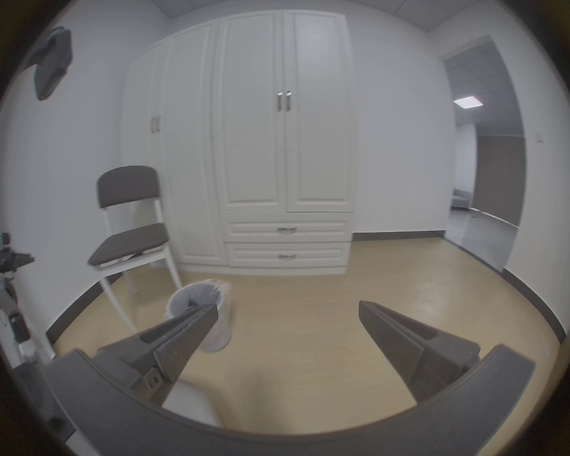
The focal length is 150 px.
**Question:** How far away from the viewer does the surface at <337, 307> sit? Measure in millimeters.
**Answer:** Around 751 millimeters.

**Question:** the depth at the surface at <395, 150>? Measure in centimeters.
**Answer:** Around 117.3 centimeters.

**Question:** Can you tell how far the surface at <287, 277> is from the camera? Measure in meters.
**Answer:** Around 1.019 meters.

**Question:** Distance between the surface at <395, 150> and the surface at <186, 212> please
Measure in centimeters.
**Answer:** Around 182.0 centimeters.

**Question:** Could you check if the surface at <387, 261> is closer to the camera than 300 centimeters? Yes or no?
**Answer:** Yes.

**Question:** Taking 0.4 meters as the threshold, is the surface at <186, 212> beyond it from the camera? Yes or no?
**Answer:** Yes.

